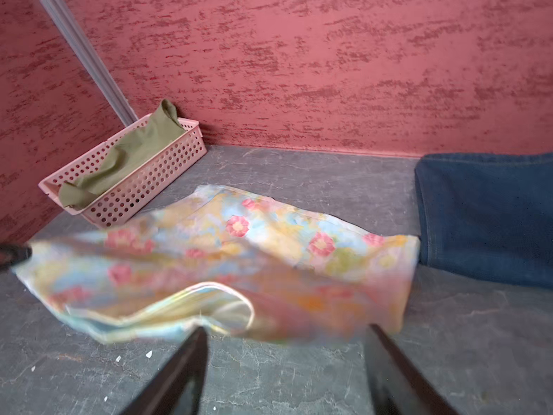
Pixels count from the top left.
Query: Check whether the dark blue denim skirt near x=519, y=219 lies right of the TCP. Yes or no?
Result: Yes
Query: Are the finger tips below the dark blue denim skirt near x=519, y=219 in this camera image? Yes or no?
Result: Yes.
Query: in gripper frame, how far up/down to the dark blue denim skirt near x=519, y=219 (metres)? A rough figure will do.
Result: 0.07 m down.
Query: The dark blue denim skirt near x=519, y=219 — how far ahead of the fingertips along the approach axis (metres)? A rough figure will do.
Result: 0.21 m forward.
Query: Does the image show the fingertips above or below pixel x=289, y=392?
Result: Above.
